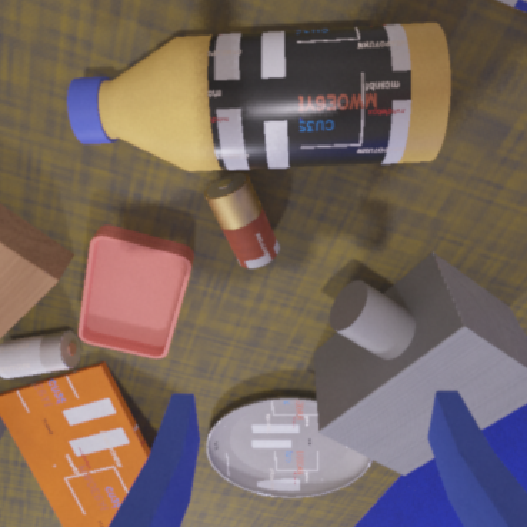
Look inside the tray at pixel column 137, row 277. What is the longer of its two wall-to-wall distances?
around 4 inches
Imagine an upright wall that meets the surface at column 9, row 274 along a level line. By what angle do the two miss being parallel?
around 90 degrees
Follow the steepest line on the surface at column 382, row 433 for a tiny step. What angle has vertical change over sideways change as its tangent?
around 0 degrees
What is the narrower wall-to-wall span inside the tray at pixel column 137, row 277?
around 2 inches
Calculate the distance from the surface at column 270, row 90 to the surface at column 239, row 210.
around 3 inches
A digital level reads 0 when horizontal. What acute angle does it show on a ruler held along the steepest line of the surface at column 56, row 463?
around 19 degrees
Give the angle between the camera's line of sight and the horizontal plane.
around 52 degrees
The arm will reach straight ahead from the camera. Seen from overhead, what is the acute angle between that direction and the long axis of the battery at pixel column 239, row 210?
around 24 degrees
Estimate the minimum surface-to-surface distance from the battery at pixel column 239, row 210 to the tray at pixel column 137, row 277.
around 1 inch
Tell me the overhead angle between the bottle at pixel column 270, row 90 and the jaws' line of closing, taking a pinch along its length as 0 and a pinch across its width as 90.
around 2 degrees
